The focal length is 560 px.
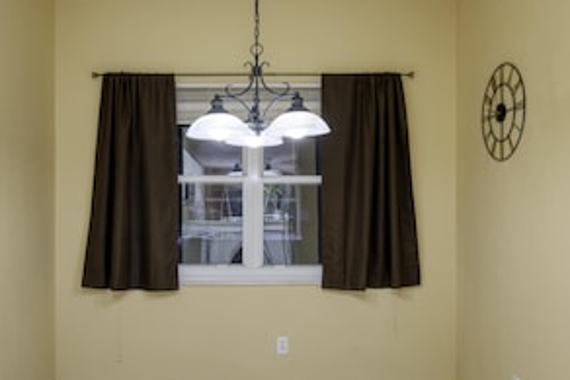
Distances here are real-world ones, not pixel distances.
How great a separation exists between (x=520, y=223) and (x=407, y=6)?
1.78 metres

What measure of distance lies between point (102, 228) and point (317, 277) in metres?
1.51

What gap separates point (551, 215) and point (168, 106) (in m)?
2.40

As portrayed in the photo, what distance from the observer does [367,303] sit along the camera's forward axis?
12.8 ft

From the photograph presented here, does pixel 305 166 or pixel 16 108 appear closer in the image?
pixel 16 108

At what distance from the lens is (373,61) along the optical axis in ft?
13.1

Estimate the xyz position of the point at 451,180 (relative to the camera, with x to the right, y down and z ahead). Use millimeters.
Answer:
(1150, -60, 4010)

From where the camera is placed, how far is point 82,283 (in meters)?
3.69

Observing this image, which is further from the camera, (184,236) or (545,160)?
(184,236)

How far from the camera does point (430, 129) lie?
401 cm

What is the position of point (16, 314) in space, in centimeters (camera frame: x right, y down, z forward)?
(-153, 71, 307)

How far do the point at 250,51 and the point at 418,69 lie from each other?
1172 millimetres

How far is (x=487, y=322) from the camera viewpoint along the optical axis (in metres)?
3.46

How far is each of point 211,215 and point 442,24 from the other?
2089 mm

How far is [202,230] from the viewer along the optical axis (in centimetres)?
398

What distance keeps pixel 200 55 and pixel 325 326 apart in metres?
2.06

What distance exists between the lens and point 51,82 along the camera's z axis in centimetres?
375

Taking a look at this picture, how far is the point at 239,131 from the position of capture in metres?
2.30

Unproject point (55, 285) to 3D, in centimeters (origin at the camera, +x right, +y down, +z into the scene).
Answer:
(-158, 66, 372)

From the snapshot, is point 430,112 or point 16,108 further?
point 430,112

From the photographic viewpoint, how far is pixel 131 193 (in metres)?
3.74
